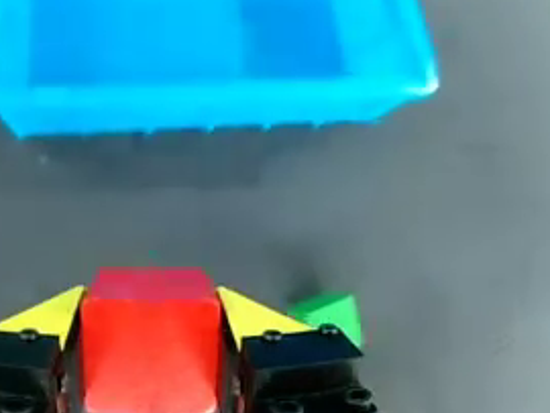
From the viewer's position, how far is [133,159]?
0.731ft

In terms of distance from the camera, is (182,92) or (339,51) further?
(339,51)

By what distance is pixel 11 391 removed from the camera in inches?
2.53

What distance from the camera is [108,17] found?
22.4 centimetres

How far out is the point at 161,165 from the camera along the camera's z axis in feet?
0.751

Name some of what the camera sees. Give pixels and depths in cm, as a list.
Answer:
- red cube [151, 340]: 10.0 cm
- green cube [328, 314]: 22.6 cm

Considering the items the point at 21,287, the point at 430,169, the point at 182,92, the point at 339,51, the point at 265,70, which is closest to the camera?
the point at 182,92

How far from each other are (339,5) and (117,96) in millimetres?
189

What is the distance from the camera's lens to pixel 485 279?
0.313 meters

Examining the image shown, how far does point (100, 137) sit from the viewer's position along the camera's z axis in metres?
0.217

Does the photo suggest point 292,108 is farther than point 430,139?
No

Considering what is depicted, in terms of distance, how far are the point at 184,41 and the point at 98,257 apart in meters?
0.136

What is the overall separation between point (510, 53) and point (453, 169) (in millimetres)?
161

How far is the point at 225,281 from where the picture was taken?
0.776ft

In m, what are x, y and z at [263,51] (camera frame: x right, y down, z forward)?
(-0.005, -0.096, 0.259)

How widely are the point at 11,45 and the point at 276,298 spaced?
0.645 feet

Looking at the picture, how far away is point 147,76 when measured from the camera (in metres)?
0.231

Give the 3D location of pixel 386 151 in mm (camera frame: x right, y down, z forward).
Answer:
(77, -34, 286)
